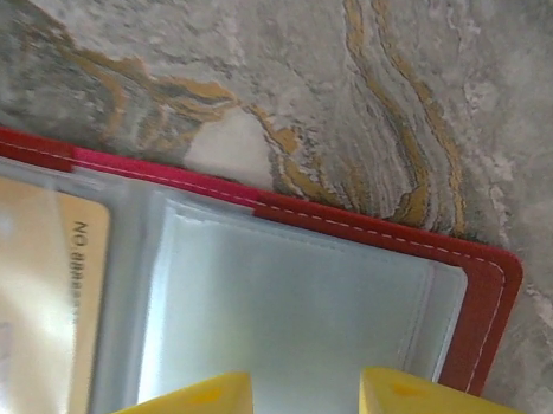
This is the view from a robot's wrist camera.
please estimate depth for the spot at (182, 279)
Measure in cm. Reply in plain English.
The distance from the camera to the spot at (182, 279) is 10.5 centimetres.

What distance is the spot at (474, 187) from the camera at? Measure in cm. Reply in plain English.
The distance from the camera to the spot at (474, 187) comes out to 9.6 centimetres.

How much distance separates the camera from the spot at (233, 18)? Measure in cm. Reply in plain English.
The range from the camera to the spot at (233, 18) is 9.9 centimetres.

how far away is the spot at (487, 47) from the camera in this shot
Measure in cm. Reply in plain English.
Seen from the camera, the spot at (487, 47) lies at a depth of 9.0 centimetres.

